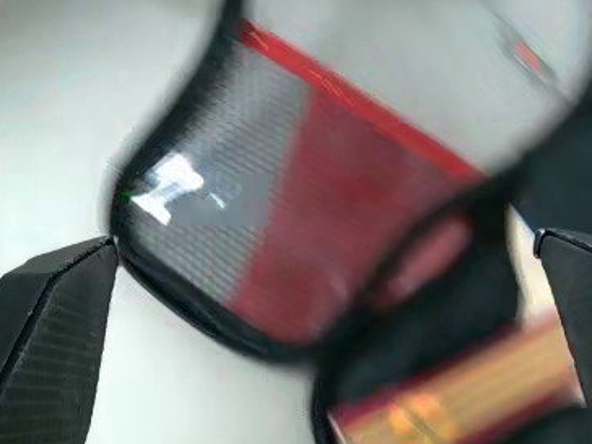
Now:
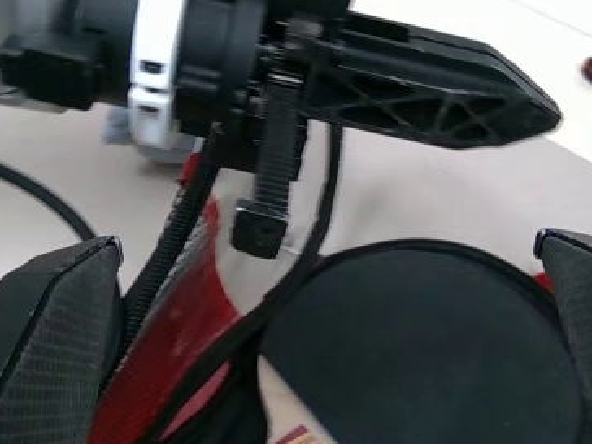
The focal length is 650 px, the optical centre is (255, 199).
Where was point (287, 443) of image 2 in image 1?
[542, 312]
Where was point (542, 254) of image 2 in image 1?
on the gripper
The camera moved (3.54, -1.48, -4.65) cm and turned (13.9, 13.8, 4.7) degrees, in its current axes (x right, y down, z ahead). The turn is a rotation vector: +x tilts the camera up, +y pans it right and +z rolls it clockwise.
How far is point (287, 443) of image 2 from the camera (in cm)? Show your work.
In image 1: (542, 312)
Lens distortion: small
With the camera's turn undone = (542, 312) rotated by (-13.9, -13.8, -4.7) degrees = (397, 452)
Disparity in x = 397 - 287 = 110 px
Pixels from centre = 397 - 255 = 142 px
Depth = (focal length · move right - pixels from centre · move ahead) / disparity = (650 · 3.54 - 142 · (-4.65)) / 110 = (2301 - (-660.3)) / 110 = 2961.3 / 110 = 26.9 cm
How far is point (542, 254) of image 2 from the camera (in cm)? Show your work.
In image 1: it moves with the camera, so can't triangulate
Estimated depth ≈ 10.7 cm
